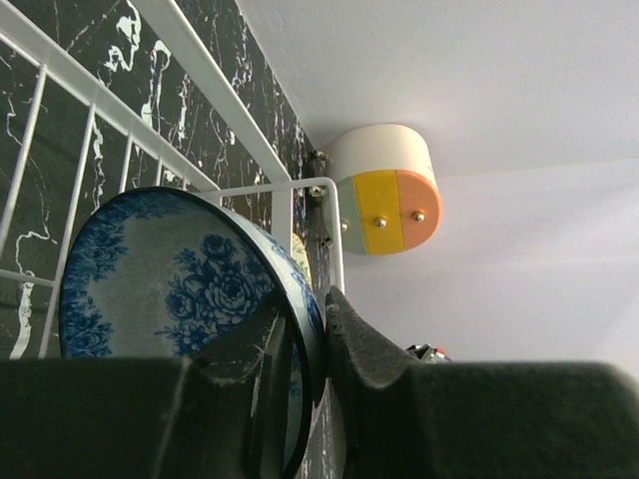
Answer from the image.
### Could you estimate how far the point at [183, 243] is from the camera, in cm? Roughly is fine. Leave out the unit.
16

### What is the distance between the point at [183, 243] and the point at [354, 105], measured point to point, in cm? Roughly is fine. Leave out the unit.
65

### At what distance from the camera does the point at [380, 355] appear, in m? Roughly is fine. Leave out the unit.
0.08

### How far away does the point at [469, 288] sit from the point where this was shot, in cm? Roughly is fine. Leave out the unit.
90

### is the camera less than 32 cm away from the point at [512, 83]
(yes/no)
no

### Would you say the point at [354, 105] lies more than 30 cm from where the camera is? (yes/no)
yes

